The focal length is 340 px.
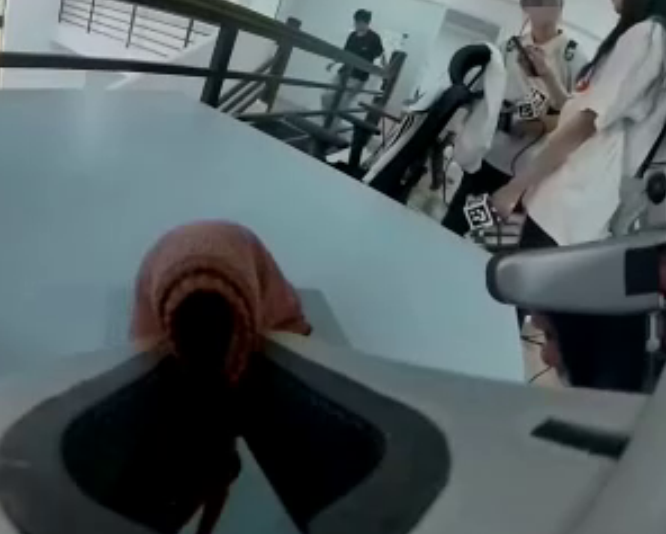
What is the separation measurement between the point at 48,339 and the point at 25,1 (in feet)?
26.24

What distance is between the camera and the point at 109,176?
30.0 cm

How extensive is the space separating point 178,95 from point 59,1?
7603 millimetres

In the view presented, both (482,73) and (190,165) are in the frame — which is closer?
(190,165)

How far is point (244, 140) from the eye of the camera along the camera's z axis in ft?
1.90

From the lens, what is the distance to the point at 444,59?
4.83 metres

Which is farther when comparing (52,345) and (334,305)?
(334,305)

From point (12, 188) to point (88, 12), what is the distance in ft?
24.04

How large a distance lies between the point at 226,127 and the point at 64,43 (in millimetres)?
7453

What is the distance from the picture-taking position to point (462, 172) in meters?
1.25

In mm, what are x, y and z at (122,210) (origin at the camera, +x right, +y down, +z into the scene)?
(-192, -44, 271)

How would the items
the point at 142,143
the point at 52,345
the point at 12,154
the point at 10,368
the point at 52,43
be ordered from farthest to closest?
the point at 52,43
the point at 142,143
the point at 12,154
the point at 52,345
the point at 10,368

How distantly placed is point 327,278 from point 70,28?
7.85 metres

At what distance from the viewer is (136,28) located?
4.12 metres

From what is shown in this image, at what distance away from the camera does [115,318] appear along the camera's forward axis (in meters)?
0.19

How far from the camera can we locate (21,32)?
3.52 metres

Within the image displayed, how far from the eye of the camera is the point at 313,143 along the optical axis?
3.656 ft

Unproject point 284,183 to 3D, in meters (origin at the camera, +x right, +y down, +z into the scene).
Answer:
(-0.067, -0.120, 0.490)

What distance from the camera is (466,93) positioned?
3.379ft

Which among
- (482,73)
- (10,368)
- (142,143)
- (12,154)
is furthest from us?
(482,73)

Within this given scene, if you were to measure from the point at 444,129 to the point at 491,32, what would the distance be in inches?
193.01

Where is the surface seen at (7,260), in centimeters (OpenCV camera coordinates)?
(-21.7, 1.2, 16.7)

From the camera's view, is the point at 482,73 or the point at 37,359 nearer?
the point at 37,359
